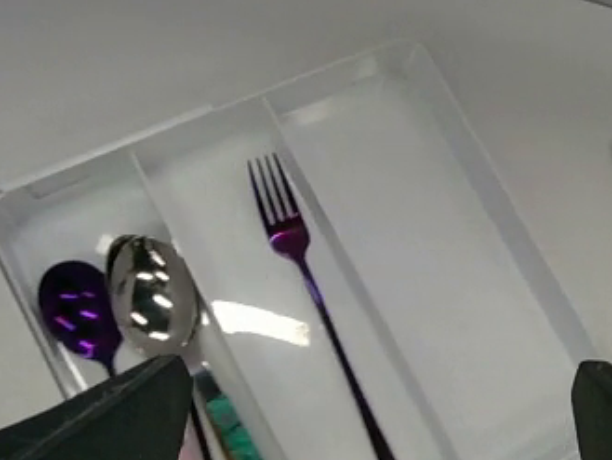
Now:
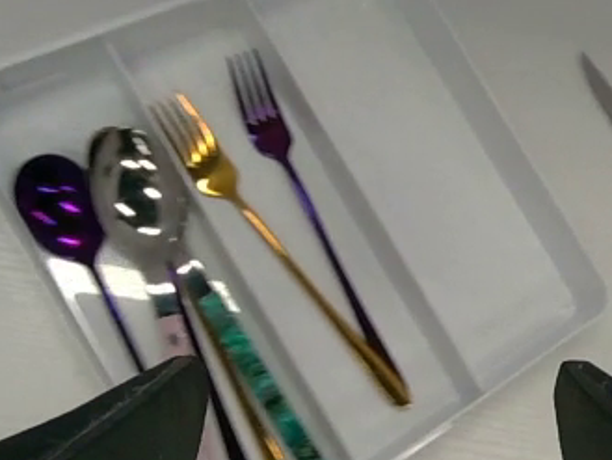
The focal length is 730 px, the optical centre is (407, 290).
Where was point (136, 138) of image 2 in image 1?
[152, 249]
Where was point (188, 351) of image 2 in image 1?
[195, 449]
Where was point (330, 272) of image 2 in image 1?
[339, 375]
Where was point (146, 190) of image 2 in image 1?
[158, 300]
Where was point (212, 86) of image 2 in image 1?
[235, 188]
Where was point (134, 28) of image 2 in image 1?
[157, 139]
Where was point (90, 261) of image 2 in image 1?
[108, 362]
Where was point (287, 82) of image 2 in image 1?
[304, 185]
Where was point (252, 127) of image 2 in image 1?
[270, 228]
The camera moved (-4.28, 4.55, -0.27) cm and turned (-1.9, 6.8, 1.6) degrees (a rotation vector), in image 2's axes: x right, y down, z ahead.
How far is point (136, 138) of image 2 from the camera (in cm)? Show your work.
Same point in image 1: (152, 249)
Lens distortion: small
Corrected for the turn = (152, 249) rotated by (1.9, -6.8, -1.6) degrees = (48, 231)
Shift in y = 231 - 138 = 93 px
Pixels from centre = 231 - 290 = -59 px
Depth = (focal length * move down - pixels from centre * move ahead) / shift = (730 * 4.55 - (-59) * (-0.27)) / 93 = (3321.5 - 15.93) / 93 = 3305.57 / 93 = 35.5 cm
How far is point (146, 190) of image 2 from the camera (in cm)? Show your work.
Same point in image 1: (158, 300)
Lens distortion: small
Corrected for the turn = (158, 300) rotated by (1.9, -6.8, -1.6) degrees = (57, 284)
Shift in y = 284 - 190 = 94 px
Pixels from centre = 284 - 290 = -6 px
Depth = (focal length * move down - pixels from centre * move ahead) / shift = (730 * 4.55 - (-6) * (-0.27)) / 94 = (3321.5 - 1.62) / 94 = 3319.88 / 94 = 35.3 cm
